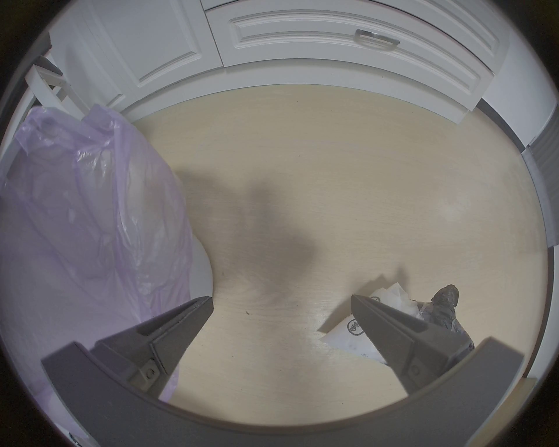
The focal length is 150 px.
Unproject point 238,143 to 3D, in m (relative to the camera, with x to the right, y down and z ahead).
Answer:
(-0.086, -0.165, 0.284)

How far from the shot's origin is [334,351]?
0.156m

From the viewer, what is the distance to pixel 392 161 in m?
0.234

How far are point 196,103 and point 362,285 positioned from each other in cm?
65.3

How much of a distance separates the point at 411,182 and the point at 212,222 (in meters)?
0.360

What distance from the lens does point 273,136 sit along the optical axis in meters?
0.278

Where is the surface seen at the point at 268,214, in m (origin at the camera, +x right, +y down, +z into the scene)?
(-0.017, -0.014, 0.228)

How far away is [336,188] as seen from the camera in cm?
22.8

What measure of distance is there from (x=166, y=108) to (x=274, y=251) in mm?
689

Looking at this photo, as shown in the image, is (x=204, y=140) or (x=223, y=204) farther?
(x=204, y=140)

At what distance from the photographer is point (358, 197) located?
21.9cm

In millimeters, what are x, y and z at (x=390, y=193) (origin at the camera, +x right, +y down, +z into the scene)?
(186, -50, 215)

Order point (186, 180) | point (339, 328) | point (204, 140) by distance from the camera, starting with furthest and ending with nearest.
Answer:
1. point (204, 140)
2. point (186, 180)
3. point (339, 328)

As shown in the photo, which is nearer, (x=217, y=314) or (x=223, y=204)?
(x=217, y=314)

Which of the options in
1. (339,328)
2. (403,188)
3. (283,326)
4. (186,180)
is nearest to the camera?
(339,328)

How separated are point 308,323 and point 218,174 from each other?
28.6 centimetres

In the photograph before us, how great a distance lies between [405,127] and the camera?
0.261 m

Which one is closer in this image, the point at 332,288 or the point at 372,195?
the point at 332,288

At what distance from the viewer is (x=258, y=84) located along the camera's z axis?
0.357 m

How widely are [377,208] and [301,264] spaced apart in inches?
5.75

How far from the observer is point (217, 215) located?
9.41 inches

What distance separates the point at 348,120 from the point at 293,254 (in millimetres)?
308

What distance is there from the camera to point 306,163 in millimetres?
248
